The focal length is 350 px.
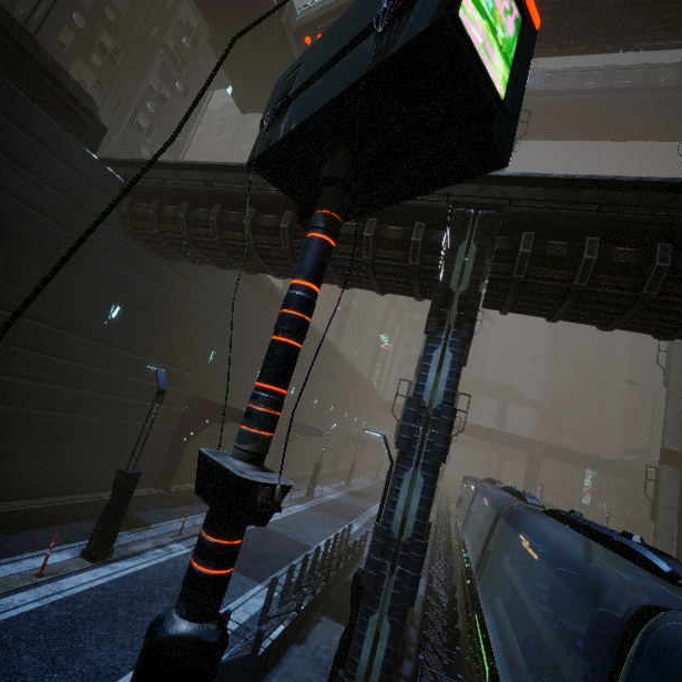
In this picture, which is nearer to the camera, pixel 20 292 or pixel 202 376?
pixel 20 292

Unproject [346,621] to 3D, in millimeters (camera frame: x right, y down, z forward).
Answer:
(170, 8602, 10739)

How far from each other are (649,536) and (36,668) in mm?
61208

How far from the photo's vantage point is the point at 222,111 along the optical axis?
244 feet

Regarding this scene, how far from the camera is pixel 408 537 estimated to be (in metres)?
7.71

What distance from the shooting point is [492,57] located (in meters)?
2.61

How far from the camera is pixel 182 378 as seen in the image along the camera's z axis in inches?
716

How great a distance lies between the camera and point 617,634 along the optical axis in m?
3.80

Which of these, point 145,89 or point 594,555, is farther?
point 594,555

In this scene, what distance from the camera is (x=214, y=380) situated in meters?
21.3

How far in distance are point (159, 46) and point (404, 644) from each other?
1349 inches

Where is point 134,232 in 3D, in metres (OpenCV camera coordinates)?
(-7.76, -4.07, 13.39)

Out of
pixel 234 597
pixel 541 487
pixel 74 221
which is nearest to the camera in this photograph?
pixel 234 597

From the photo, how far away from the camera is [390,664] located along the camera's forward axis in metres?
7.13

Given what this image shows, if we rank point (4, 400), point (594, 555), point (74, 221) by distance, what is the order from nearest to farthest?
point (4, 400), point (74, 221), point (594, 555)

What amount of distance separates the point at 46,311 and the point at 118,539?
8.01 m

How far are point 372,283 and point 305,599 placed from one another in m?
9.41

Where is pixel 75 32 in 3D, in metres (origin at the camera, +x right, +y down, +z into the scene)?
(-14.40, -16.73, 19.51)

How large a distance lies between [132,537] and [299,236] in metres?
11.5

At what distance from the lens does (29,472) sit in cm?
1248

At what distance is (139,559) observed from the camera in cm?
1074

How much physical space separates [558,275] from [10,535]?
16297mm
